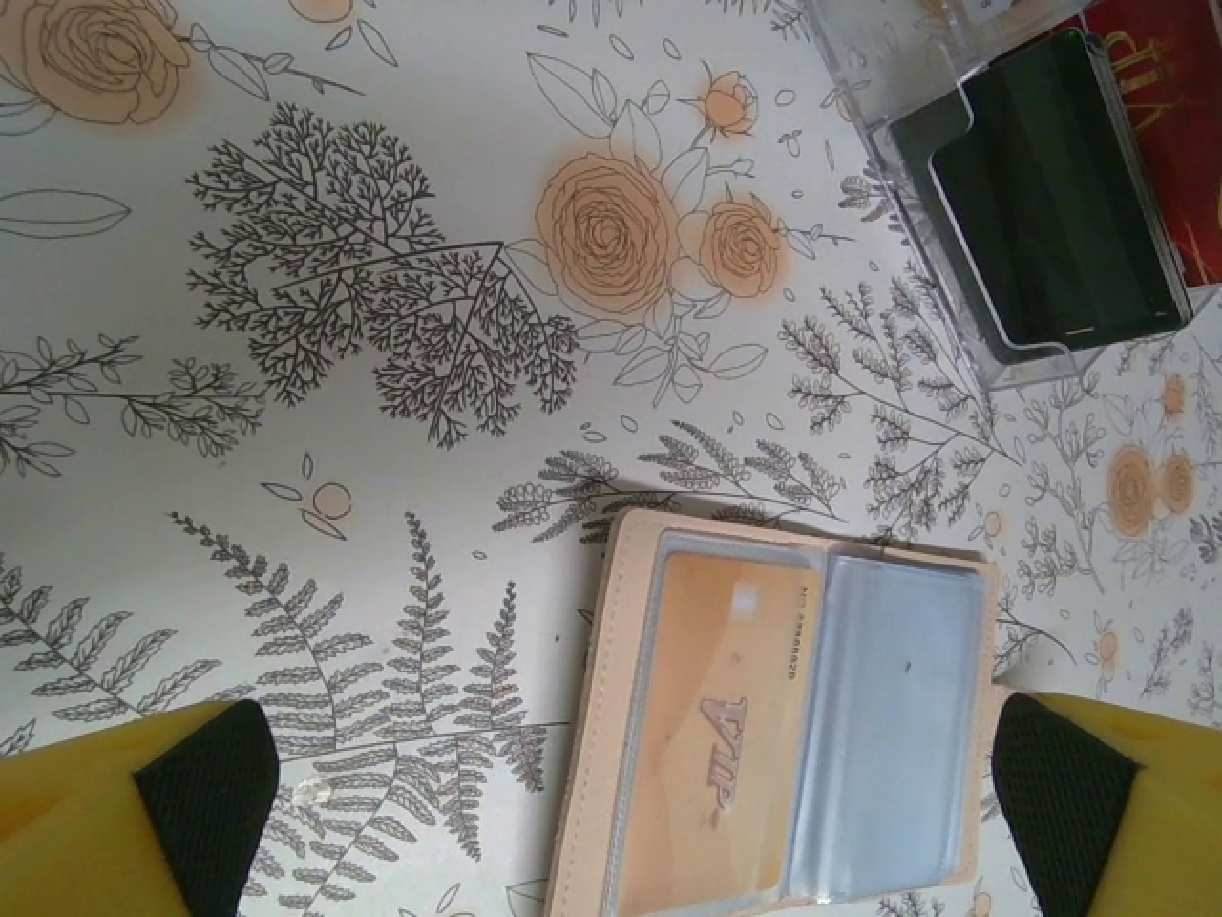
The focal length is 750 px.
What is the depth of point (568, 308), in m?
0.177
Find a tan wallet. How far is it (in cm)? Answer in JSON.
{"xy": [611, 633], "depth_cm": 17.2}
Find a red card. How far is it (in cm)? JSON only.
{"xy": [1156, 79], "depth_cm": 19.8}
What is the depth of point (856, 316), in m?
0.227
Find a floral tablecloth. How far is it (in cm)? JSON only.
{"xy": [384, 230], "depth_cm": 15.6}
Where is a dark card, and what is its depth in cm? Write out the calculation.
Position in the image: (1051, 201)
Endpoints: (989, 63), (1088, 348)
Span in pixels = √((1088 − 989)² + (348 − 63)²) = 302 px
Real span ≈ 9.3 cm
Distance from the camera = focal length × real span / span in pixels = 750 × 9.3 / 302 = 23.1 cm
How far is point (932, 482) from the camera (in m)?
0.244
